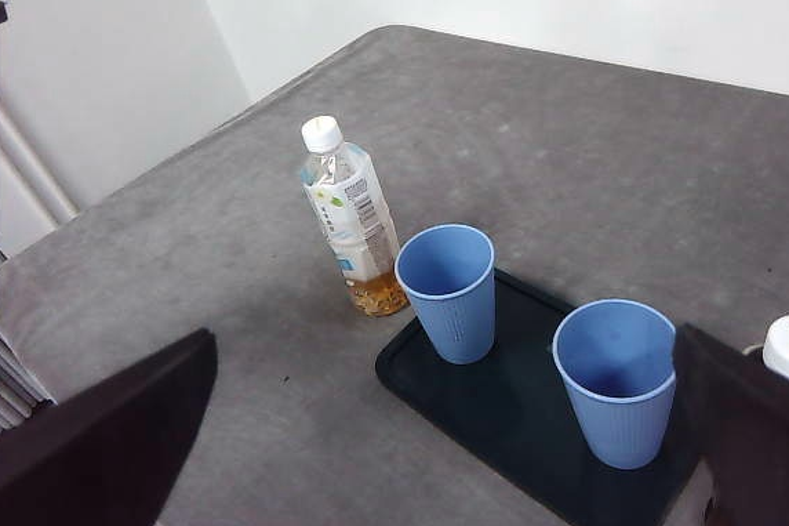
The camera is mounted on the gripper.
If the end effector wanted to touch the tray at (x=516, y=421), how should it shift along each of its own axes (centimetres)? right by 5.8, down by 27.8, forward by 29.7
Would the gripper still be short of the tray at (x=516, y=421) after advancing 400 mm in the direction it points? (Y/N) N
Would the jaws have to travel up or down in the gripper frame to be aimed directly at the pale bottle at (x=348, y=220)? down
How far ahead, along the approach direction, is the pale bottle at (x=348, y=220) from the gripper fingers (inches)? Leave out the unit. 15.3
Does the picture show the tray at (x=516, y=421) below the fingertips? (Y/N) Y
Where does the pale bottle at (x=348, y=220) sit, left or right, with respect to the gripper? left
